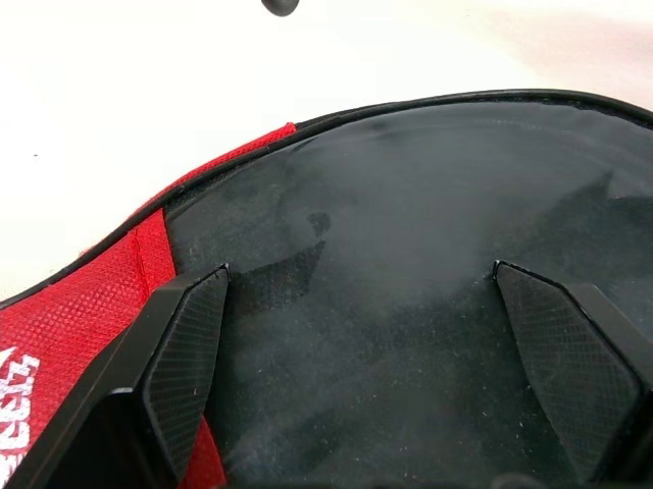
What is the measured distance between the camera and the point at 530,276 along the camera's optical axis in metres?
0.086

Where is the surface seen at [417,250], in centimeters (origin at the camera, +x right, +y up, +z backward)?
(2.5, -0.2, -10.5)

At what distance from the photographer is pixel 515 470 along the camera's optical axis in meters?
0.074

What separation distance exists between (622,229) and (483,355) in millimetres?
57

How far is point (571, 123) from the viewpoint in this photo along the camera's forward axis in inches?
5.13

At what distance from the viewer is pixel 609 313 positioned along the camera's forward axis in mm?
70

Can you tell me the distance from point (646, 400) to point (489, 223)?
0.205ft

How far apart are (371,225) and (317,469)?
5.8cm

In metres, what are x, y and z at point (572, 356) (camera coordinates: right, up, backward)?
(0.045, -0.020, -0.072)

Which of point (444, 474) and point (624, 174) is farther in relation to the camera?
point (624, 174)

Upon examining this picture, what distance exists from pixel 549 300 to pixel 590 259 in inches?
1.52

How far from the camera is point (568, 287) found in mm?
77

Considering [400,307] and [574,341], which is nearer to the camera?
[574,341]

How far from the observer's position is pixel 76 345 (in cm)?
8.5

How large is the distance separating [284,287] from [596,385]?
0.221 feet

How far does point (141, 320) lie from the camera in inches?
2.73

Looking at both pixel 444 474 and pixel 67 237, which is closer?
pixel 444 474

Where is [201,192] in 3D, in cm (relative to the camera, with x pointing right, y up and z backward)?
(-3.5, 1.5, -11.6)

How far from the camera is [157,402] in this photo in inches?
2.41

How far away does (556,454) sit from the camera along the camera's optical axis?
0.078m

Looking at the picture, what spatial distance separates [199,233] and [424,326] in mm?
64
